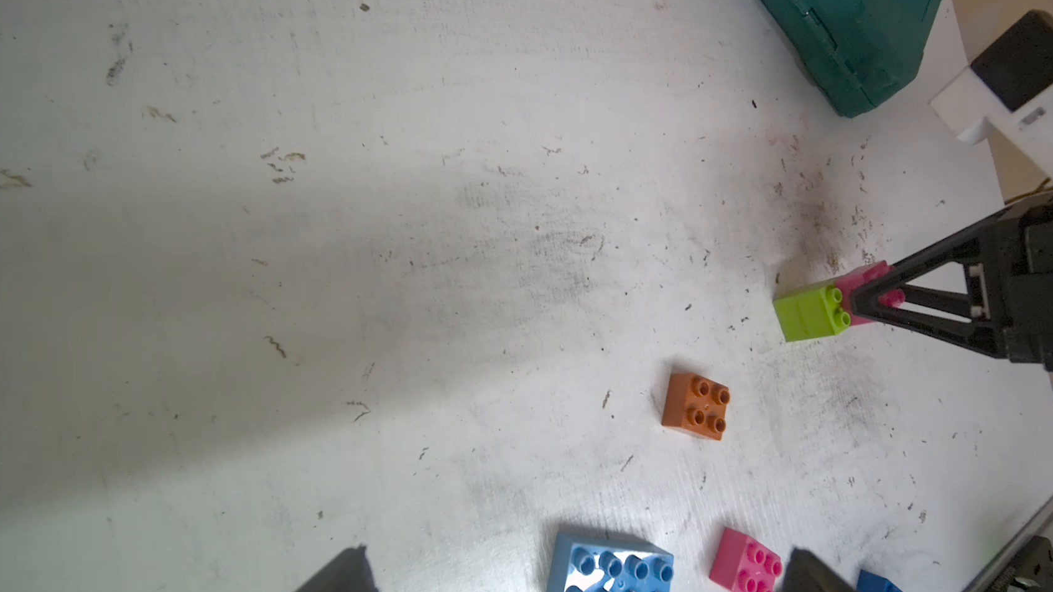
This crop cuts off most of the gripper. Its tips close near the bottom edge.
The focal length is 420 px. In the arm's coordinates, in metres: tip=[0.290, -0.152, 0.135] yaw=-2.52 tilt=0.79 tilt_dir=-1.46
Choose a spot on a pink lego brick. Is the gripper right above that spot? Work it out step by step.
Pink lego brick: at (747, 568)
Going straight down, the gripper lands at: (464, 494)
Gap right in the image ≈ 0.165 m
Gap up in the image ≈ -0.047 m
Image right, in the arm's axes = (cos(yaw), sin(yaw)) = (cos(-2.52), sin(-2.52)) = (-0.813, -0.582)
Image up, in the arm's axes = (-sin(yaw), cos(yaw)) = (0.582, -0.813)
Move = gap right × image right + gap up × image up = 0.165 × (-0.813, -0.582) + (-0.047) × (0.582, -0.813) = (-0.161, -0.058) m
Target = tip + move = (0.290, -0.152) + (-0.161, -0.058) = (0.129, -0.210) m
Length of the move = √((-0.161)² + (-0.058)²) = 0.171 m
Lined up (within 0.02 m)? 0.171 ≥ 0.02, so no
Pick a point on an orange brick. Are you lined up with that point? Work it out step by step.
Orange brick: at (698, 400)
Going straight down, the gripper lands at: (464, 494)
Gap right in the image ≈ 0.129 m
Gap up in the image ≈ 0.045 m
Image right, in the arm's axes = (cos(yaw), sin(yaw)) = (cos(-2.52), sin(-2.52)) = (-0.813, -0.582)
Image up, in the arm's axes = (-sin(yaw), cos(yaw)) = (0.582, -0.813)
Move = gap right × image right + gap up × image up = 0.129 × (-0.813, -0.582) + 0.045 × (0.582, -0.813) = (-0.079, -0.112) m
Target = tip + move = (0.290, -0.152) + (-0.079, -0.112) = (0.211, -0.264) m
Length of the move = √((-0.079)² + (-0.112)²) = 0.137 m
Lined up (within 0.02 m)? 0.137 ≥ 0.02, so no
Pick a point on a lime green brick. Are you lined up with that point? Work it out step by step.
Lime green brick: at (813, 316)
Going straight down, the gripper lands at: (464, 494)
Gap right in the image ≈ 0.233 m
Gap up in the image ≈ 0.102 m
Image right, in the arm's axes = (cos(yaw), sin(yaw)) = (cos(-2.52), sin(-2.52)) = (-0.813, -0.582)
Image up, in the arm's axes = (-sin(yaw), cos(yaw)) = (0.582, -0.813)
Move = gap right × image right + gap up × image up = 0.233 × (-0.813, -0.582) + 0.102 × (0.582, -0.813) = (-0.130, -0.219) m
Target = tip + move = (0.290, -0.152) + (-0.130, -0.219) = (0.160, -0.371) m
Length of the move = √((-0.130)² + (-0.219)²) = 0.255 m
Lined up (within 0.02 m)? 0.255 ≥ 0.02, so no
